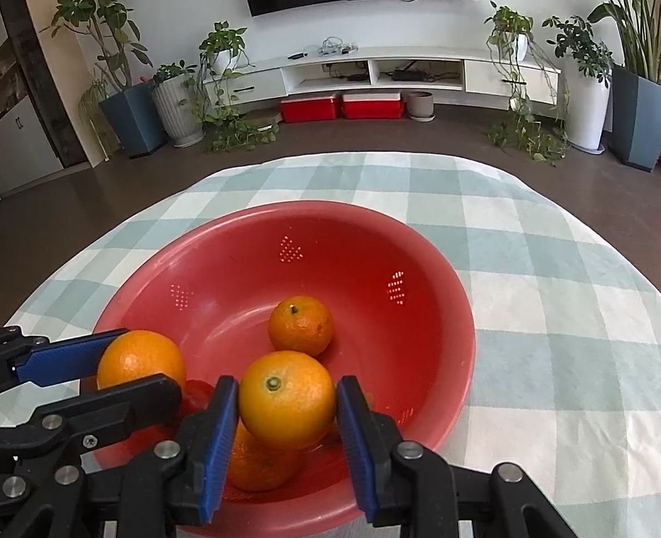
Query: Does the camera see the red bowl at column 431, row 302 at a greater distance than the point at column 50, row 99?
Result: No
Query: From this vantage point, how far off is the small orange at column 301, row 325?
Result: About 0.183 m
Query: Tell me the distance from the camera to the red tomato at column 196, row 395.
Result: About 0.154 m
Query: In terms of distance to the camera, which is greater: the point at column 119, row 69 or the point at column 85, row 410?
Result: The point at column 119, row 69
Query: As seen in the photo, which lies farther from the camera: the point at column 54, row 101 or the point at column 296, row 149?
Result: The point at column 54, row 101
